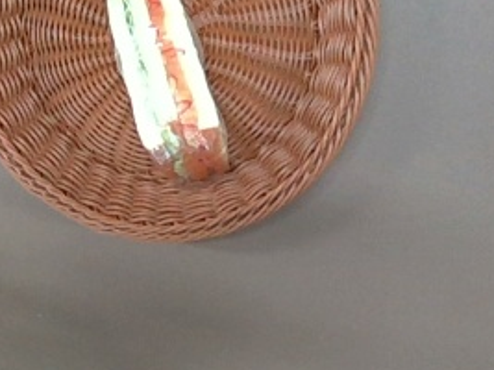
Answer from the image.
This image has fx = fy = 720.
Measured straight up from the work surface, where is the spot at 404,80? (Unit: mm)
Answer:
0 mm
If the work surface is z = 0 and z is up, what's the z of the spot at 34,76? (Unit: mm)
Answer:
16 mm
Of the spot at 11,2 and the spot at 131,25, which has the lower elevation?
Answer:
The spot at 11,2
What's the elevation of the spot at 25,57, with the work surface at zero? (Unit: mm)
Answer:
18 mm
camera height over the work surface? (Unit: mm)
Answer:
560 mm
